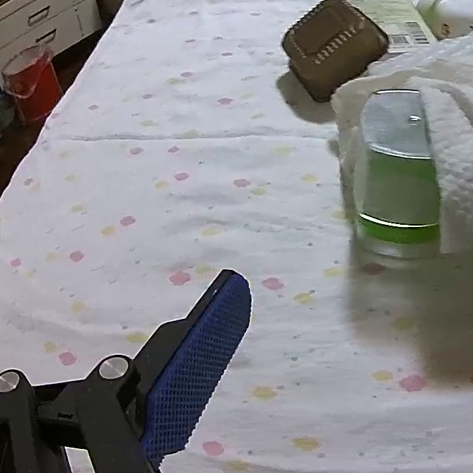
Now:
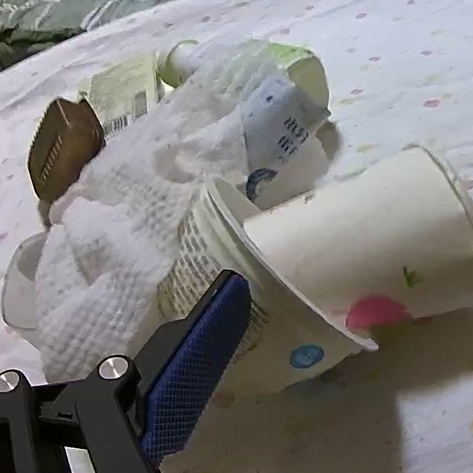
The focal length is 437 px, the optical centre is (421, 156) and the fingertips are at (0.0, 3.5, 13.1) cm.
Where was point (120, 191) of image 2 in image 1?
out of view
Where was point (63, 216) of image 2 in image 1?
[407, 85]
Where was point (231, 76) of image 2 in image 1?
out of view
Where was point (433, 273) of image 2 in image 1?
out of view
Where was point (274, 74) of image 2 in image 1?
out of view
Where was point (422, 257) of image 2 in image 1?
out of view
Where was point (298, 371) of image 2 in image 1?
out of view
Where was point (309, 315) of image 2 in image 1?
out of view
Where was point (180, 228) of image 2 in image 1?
out of view
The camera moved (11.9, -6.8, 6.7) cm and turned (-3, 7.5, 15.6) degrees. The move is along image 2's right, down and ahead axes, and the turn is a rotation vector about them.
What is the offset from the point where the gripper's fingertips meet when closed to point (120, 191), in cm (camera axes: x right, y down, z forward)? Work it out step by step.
Same point in image 1: out of view, so can't triangulate
Estimated depth ≈ 14.3 cm
Right of the camera ≈ -11.9 cm
Down from the camera ≈ 1.4 cm
From the fingertips = (right, down, depth) - fingertips = (-11.9, 1.4, 14.3) - (0.0, 3.5, 13.1) = (-11.9, -2.1, 1.2) cm
Would closing now pinch that exact spot? no
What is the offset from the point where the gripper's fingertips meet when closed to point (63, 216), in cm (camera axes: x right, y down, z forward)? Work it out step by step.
Same point in image 1: (407, 85)
Lens distortion: too large to triangulate
Estimated depth ≈ 13.8 cm
Right of the camera ≈ -15.3 cm
Down from the camera ≈ 2.6 cm
From the fingertips = (right, down, depth) - fingertips = (-15.3, 2.6, 13.8) - (0.0, 3.5, 13.1) = (-15.3, -0.9, 0.7) cm
Would closing now pinch that exact spot? no
